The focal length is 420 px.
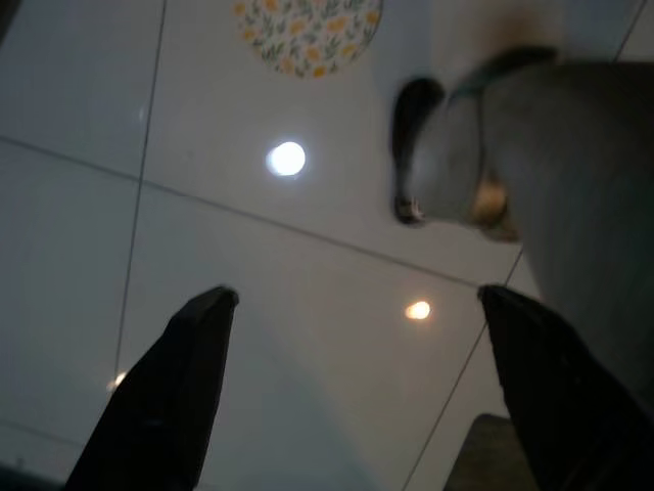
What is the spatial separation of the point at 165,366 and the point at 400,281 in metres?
0.616

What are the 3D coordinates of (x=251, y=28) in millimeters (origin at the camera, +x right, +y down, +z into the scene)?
(-112, -300, 576)

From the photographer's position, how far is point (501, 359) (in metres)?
0.100

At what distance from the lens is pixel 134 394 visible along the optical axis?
0.228 feet

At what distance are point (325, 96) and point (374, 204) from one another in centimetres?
17.2

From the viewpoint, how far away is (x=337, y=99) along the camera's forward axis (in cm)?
59.5

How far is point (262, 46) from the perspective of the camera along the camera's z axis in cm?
58.1

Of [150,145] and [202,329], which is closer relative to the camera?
[202,329]

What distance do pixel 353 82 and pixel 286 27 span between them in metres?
0.117

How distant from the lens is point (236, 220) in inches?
26.14

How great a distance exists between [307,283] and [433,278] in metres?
0.204

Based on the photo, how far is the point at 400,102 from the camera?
1.902ft

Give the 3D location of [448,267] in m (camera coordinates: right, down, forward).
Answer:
(0.182, 0.036, 0.657)

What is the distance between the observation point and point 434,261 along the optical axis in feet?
2.154

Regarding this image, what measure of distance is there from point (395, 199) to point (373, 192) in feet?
0.116

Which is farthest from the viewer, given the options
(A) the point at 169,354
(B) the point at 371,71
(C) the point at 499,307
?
(B) the point at 371,71

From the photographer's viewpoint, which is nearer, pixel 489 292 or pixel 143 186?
pixel 489 292

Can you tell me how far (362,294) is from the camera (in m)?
0.684

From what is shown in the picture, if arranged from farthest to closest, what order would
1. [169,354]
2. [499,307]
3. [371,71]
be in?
[371,71], [499,307], [169,354]

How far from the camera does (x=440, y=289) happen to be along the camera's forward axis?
2.198 ft

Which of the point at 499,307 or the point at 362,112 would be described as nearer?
the point at 499,307

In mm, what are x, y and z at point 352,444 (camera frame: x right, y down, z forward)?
(38, 385, 803)

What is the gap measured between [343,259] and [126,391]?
60.1 cm
